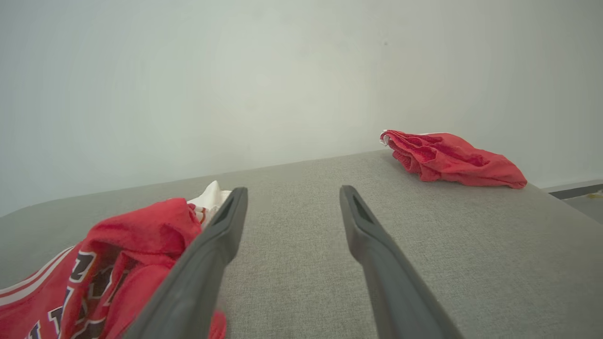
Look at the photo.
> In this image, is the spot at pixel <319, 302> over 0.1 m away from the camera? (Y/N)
Y.
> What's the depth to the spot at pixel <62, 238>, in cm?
Looks like 32.7 cm.
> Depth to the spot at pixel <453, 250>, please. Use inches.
The depth is 9.0 in.
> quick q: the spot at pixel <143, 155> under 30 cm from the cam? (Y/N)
N.
